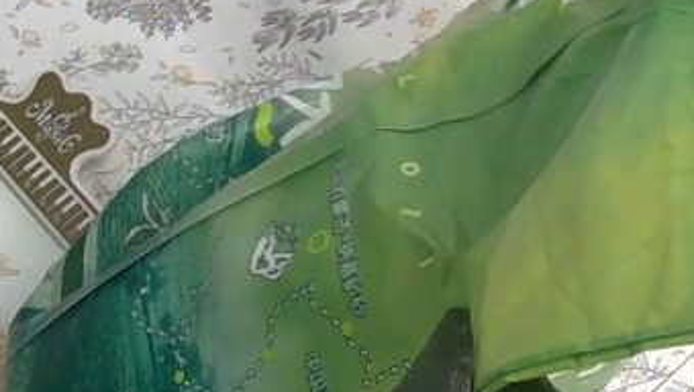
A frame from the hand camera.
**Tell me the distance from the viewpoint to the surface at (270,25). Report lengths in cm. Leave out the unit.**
44.2

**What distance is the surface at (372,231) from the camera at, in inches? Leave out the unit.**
6.6

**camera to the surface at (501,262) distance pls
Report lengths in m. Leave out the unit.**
0.112

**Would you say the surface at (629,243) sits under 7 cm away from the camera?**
No.

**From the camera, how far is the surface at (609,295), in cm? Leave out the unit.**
10.2

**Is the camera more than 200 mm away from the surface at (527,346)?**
No.

